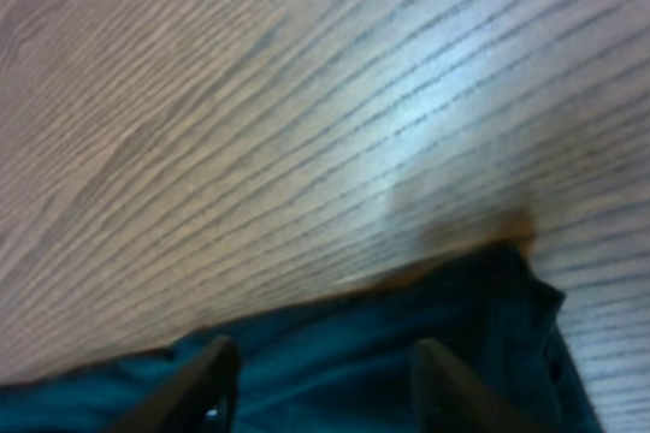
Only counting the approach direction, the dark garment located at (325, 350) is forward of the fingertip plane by 7.3 centimetres.
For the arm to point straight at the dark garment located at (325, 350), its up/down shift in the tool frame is 6.7 centimetres down.
